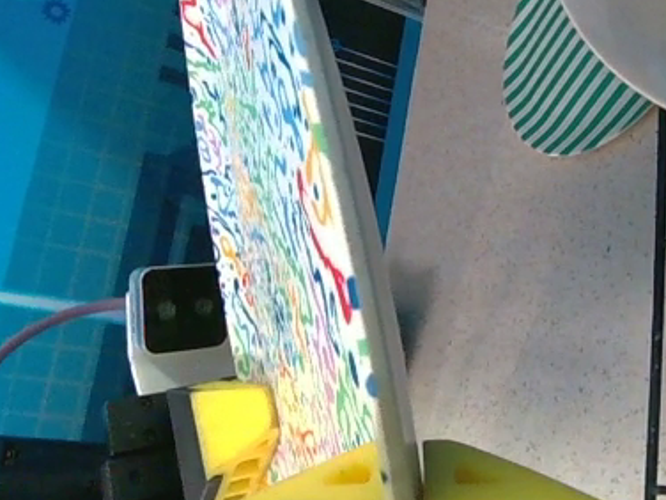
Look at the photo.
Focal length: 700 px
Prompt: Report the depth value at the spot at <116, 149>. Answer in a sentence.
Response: It's roughly 0.838 metres from the lens.

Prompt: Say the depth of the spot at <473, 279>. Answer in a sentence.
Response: Its depth is about 0.665 metres.

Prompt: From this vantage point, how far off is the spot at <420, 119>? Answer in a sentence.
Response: The spot at <420, 119> sits about 0.847 metres away.

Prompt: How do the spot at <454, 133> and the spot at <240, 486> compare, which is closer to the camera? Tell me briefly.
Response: The spot at <240, 486>, by the look of it.

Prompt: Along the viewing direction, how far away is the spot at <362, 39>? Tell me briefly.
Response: 0.958 metres.

